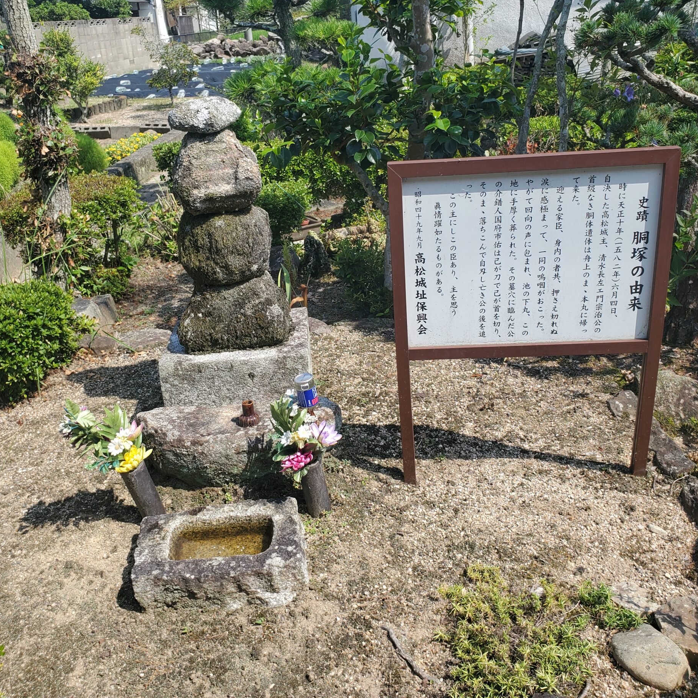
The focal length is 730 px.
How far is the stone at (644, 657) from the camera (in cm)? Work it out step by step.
Opposite edges: (613, 636), (682, 682)
Actual size ~ 18.7 cm
Size in the image = sqrt((682 - 613)**2 + (682 - 636)**2) = 83 px
Depth = focal length * actual size / size in the image = 730 * 18.7 / 83 = 164.5 cm
